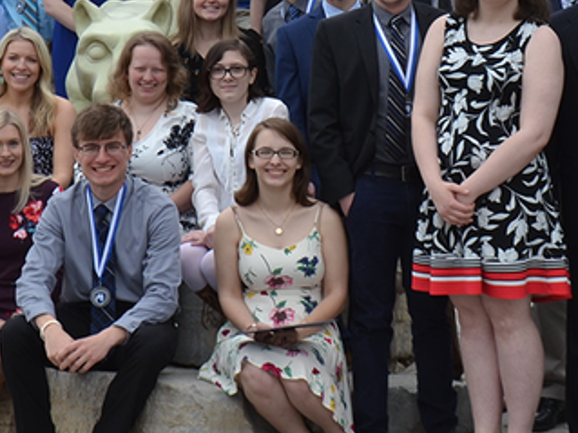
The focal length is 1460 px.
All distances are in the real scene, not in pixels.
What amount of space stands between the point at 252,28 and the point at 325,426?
2.39 meters

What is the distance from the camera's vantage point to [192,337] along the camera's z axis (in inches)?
256

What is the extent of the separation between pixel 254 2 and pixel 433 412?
237cm

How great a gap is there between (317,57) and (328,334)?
114cm

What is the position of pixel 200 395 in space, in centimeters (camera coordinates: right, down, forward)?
(-35, 70, 583)

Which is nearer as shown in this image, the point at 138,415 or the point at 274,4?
the point at 138,415

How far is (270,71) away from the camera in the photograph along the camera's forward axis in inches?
276

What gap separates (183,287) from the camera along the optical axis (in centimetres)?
649

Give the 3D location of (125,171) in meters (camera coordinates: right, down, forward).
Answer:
(-0.69, -0.19, 6.15)

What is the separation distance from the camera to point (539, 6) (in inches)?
226

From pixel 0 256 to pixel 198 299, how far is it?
0.91 meters

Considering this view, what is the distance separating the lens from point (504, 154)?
557 cm

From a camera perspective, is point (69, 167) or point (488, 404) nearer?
point (488, 404)

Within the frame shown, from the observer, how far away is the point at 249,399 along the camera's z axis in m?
5.85

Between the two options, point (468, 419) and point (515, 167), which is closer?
point (515, 167)

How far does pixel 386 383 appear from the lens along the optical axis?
19.8ft

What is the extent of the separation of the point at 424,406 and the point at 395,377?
528mm

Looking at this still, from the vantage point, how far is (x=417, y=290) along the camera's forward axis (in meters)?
5.89

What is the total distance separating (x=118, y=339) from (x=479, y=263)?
147cm

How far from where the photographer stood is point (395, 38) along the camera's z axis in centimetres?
607

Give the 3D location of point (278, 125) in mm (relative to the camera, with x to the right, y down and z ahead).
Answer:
(-44, -371, 5970)
